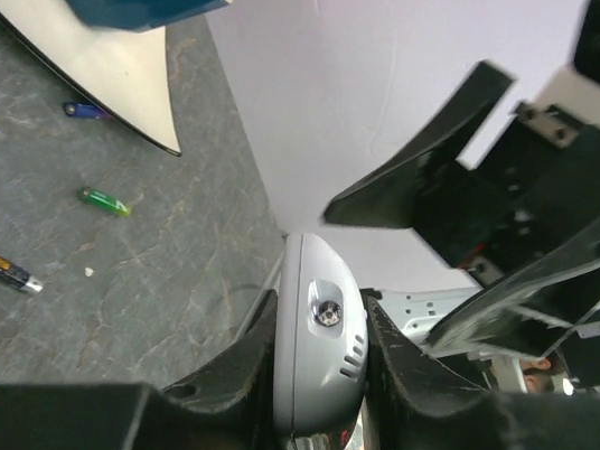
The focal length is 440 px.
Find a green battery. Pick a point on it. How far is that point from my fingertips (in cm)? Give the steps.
Where the fingertips would meet: at (325, 308), depth: about 14.9 cm
Green battery: at (87, 194), depth: about 30.2 cm
Ahead = object depth - fingertip depth = 30.2 - 14.9 = 15.3 cm
Right of the fingertips: about -16.8 cm
Down from the fingertips: about -5.9 cm
Total distance = sqrt(ahead^2 + right^2 + down^2) = sqrt(15.3^2 + (-16.8)^2 + (-5.9)^2) = 23.5 cm
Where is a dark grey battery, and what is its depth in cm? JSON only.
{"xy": [6, 271], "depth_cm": 22.5}
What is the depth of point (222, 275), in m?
0.50
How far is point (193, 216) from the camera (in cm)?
46.1
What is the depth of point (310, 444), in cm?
8.8
